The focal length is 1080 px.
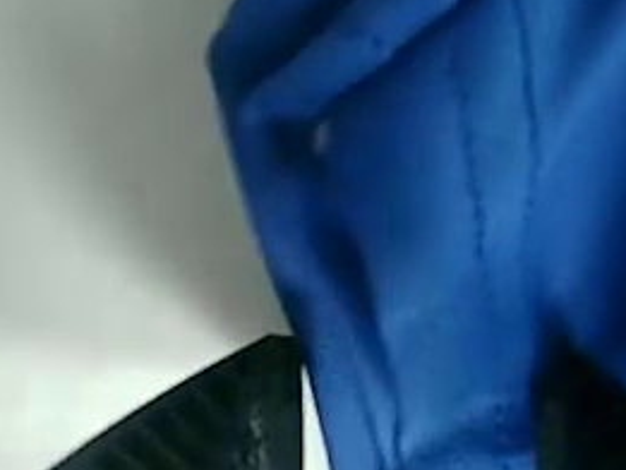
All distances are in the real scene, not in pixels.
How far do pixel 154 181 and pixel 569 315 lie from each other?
0.047m

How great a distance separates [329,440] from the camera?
12.2 centimetres

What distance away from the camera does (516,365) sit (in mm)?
117

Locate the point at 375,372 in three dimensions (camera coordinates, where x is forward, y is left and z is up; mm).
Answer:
(118, -7, -15)

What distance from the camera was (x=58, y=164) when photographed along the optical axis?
0.358 feet

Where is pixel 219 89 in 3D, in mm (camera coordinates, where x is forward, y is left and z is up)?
(104, 9, 14)

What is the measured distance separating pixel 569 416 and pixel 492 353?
0.011 m

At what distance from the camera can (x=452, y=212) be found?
4.24 inches

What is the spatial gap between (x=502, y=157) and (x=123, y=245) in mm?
40

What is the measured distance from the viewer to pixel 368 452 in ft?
0.402

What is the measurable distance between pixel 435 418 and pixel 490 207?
0.027m

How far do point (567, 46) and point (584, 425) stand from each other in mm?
38

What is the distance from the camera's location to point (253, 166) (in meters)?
0.107

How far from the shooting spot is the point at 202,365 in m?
0.120

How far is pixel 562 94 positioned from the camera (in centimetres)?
10.2

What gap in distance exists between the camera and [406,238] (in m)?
0.110

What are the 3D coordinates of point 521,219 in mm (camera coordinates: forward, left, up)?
(108, -21, 2)

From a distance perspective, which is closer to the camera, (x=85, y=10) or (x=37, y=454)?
(x=85, y=10)
